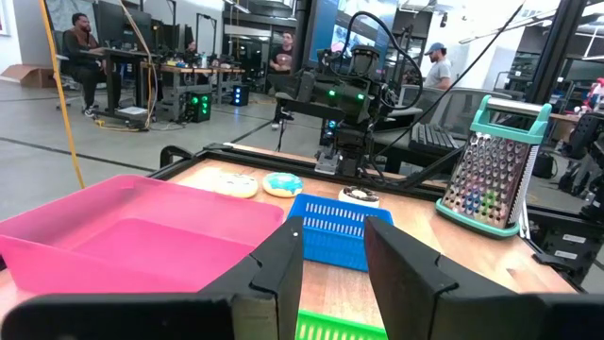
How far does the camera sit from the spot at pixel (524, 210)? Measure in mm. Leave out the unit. 624
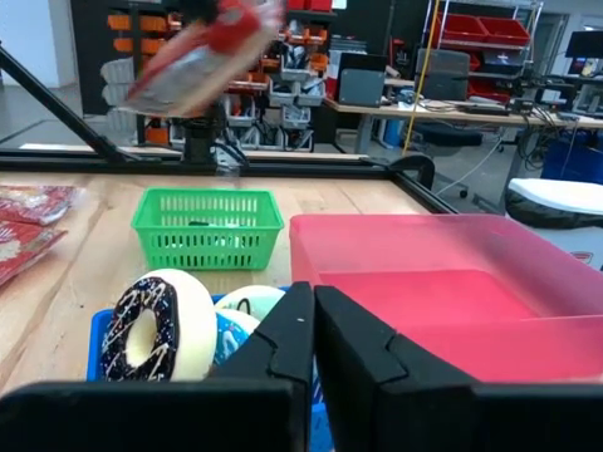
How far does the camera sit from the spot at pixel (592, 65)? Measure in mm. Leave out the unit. 4190
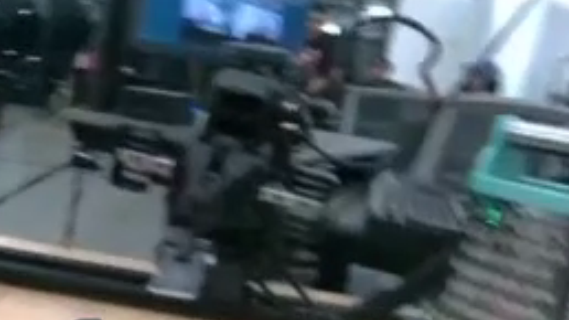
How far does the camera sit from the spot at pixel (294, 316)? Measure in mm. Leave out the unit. 752
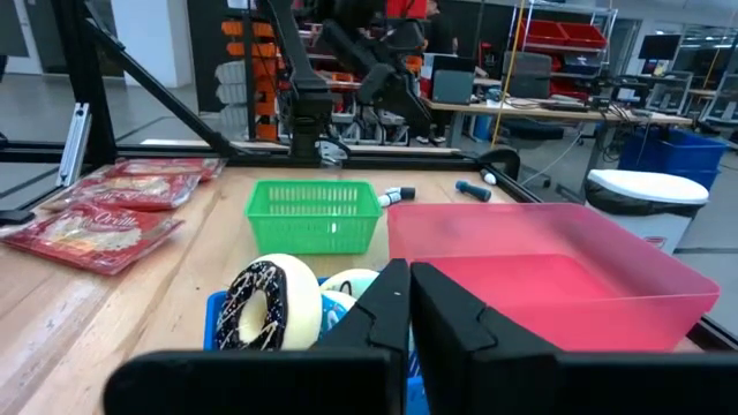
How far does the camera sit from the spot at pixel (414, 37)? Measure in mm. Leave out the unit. 534
